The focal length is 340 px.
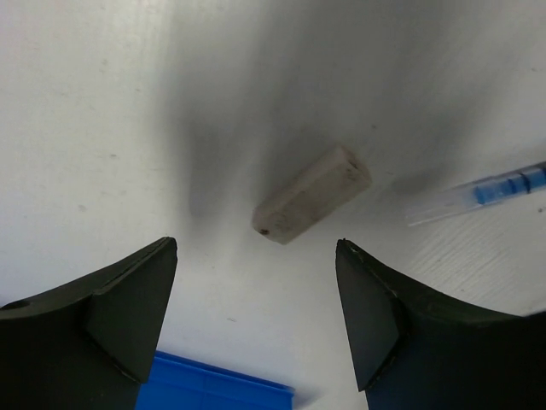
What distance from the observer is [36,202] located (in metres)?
0.166

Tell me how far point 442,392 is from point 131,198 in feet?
0.476

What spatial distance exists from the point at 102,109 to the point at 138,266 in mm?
66

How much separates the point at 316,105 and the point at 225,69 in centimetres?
3.6

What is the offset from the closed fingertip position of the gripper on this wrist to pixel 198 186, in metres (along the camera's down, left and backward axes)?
(-0.027, 0.026, -0.006)

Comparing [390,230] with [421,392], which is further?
[390,230]

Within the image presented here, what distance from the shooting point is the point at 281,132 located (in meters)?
0.135

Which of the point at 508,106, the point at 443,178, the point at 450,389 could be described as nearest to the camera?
the point at 450,389

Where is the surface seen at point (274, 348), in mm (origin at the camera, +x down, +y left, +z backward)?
(109, -6, -259)

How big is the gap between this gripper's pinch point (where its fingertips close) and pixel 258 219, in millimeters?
14

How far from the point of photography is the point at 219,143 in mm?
139

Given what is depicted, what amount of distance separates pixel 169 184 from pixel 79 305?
0.085 metres

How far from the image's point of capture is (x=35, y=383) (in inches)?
2.54

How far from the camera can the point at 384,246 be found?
0.176 metres

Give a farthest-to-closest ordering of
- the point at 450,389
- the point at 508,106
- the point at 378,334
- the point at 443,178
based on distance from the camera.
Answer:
1. the point at 443,178
2. the point at 508,106
3. the point at 378,334
4. the point at 450,389

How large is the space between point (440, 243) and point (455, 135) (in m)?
0.064

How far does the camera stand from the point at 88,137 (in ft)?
0.459

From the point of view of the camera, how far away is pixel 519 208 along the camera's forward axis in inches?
6.12

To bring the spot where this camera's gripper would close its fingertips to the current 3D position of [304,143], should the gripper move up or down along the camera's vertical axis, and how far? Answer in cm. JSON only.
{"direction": "up", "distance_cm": 4.3}

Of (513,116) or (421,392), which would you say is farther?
(513,116)

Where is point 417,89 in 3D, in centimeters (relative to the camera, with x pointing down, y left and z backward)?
(-4.3, -5.5, -12.1)

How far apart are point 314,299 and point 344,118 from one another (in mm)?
124

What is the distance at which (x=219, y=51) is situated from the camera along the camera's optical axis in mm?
115

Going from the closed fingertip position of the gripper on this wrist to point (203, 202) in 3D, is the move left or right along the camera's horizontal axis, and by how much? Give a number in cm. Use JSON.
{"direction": "left", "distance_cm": 2.5}

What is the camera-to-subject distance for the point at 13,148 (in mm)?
145

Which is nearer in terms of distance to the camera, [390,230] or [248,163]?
[248,163]

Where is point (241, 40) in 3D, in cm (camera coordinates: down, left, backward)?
(-5.6, 0.8, -11.2)
